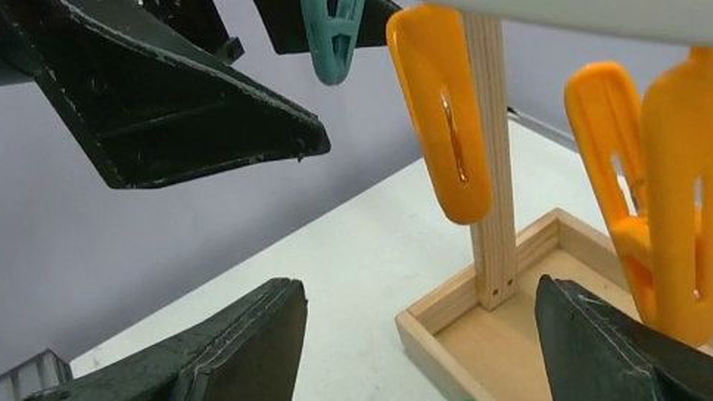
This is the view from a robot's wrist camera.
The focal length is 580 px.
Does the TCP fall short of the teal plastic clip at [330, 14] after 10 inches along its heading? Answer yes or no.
No.
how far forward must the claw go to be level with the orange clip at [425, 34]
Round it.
Approx. 2 inches.
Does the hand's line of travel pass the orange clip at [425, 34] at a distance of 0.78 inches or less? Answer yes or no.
No.
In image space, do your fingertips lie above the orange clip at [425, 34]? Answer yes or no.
No.
